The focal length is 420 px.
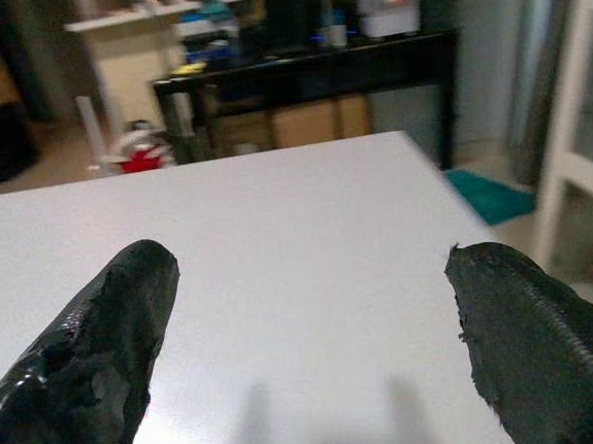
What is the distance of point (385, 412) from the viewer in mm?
231

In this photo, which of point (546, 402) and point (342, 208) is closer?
point (546, 402)

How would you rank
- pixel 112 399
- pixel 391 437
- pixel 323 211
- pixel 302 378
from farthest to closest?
pixel 323 211
pixel 302 378
pixel 391 437
pixel 112 399

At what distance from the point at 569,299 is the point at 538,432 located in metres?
0.023

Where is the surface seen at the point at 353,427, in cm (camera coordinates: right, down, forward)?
(3.1, 11.1, 22.7)

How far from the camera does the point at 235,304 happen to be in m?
0.335

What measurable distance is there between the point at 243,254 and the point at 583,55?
86.3cm

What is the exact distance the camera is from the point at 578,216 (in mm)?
970

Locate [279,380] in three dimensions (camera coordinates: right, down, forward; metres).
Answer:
(-0.010, 0.099, 0.262)

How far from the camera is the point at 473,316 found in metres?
0.091

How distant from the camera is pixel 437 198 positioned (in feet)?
1.410

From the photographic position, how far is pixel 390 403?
0.236 metres

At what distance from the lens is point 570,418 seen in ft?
0.207

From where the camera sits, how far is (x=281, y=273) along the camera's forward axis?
36.1 centimetres

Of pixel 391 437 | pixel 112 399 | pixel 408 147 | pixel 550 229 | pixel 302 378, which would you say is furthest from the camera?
pixel 550 229

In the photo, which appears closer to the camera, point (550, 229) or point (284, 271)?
point (284, 271)

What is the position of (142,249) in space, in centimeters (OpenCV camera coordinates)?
(-3.3, 0.6, 9.0)

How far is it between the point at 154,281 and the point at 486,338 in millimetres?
69

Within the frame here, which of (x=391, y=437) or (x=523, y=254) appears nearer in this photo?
(x=523, y=254)

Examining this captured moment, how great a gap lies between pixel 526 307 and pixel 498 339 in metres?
0.012

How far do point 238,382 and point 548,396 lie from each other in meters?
0.224

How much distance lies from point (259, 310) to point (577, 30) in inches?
36.41

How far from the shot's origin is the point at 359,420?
0.230 metres
